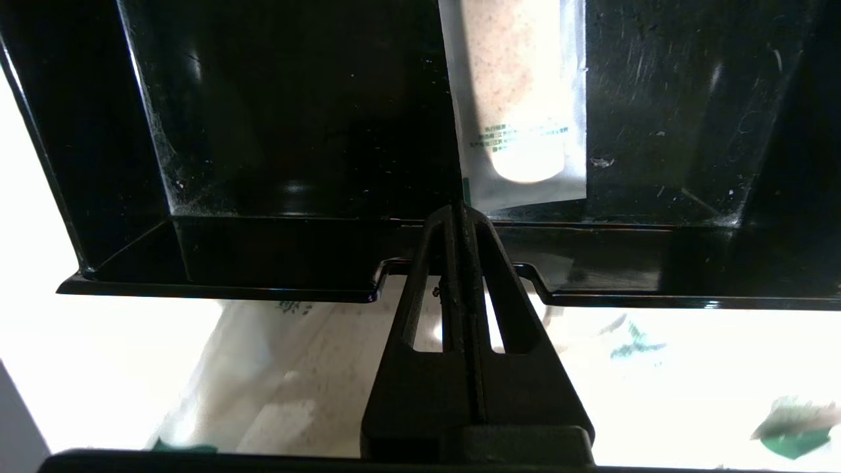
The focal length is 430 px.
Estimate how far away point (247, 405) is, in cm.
19.7
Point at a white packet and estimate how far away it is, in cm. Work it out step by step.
Pixel: (512, 38)
Edge pixels: (454, 105), (585, 103)
Size in pixels = √((585 - 454)² + (105 - 103)²) = 131 px
Actual size ≈ 3.9 cm
Distance from the camera = focal length · actual size / size in pixels = 430 · 3.9 / 131 = 12.8 cm
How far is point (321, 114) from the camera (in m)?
0.132
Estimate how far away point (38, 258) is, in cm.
16.6
